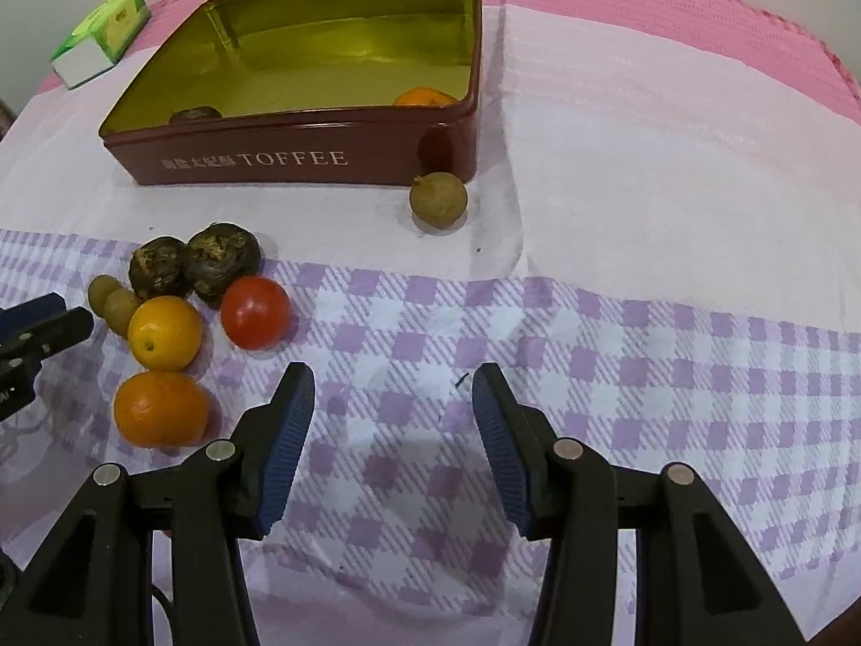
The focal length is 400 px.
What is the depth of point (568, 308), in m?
0.153
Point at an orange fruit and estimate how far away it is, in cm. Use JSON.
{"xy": [165, 334], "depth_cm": 14.9}
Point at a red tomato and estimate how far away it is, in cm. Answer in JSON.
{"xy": [255, 304], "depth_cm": 15.6}
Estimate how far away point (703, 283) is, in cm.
15.4
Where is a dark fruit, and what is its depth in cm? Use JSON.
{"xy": [154, 272], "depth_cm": 17.7}
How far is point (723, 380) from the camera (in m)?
0.132
